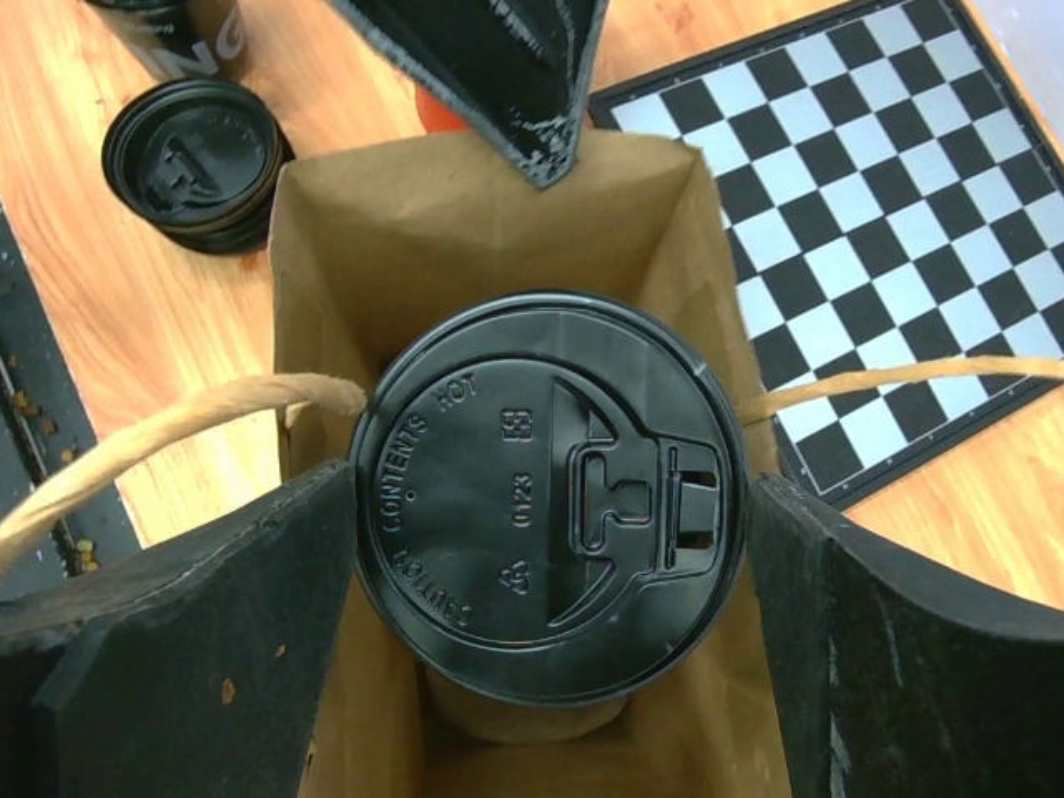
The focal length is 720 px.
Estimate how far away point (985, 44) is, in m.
0.54
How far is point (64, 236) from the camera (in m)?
0.42
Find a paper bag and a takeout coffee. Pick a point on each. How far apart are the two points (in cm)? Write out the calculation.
Paper bag: pixel (418, 231), depth ≈ 21.0 cm
Takeout coffee: pixel (549, 439), depth ≈ 14.2 cm
Gap across the image ≈ 7.0 cm
Depth gap = 21.0 − 14.2 = 6.8 cm
Straight-line distance = √(gap across the image² + depth gap²) = √(7.0² + 6.8²) = 9.8 cm
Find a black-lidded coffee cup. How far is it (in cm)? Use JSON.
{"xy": [183, 34], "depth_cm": 39.0}
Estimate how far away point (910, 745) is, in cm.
7.3
